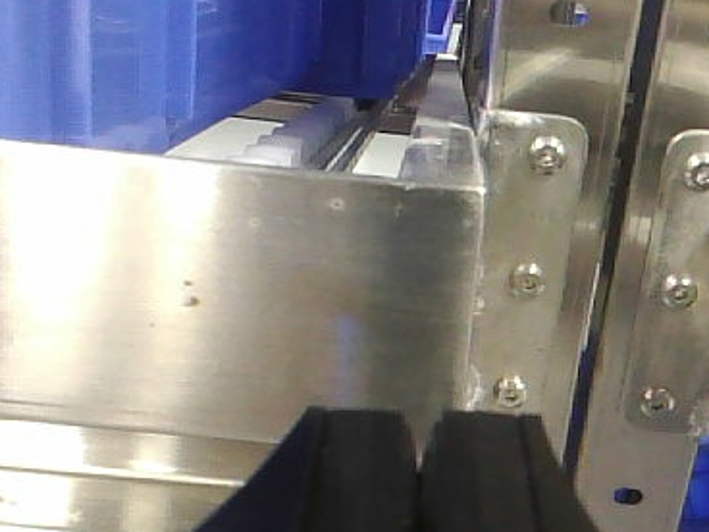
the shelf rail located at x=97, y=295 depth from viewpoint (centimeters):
22.2
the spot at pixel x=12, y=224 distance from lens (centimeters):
22.7
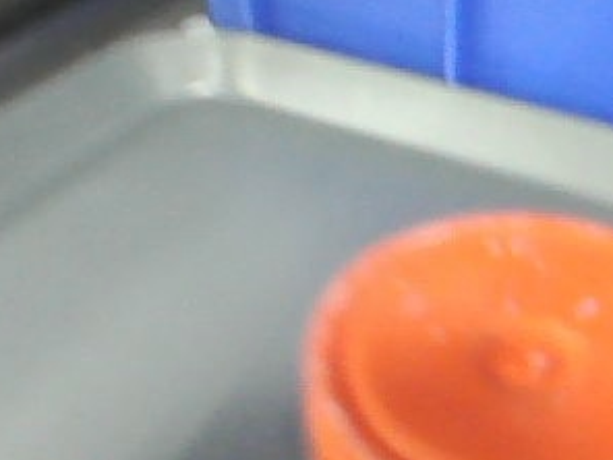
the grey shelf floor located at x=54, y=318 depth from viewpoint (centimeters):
22.7
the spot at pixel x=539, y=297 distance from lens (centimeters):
9.7
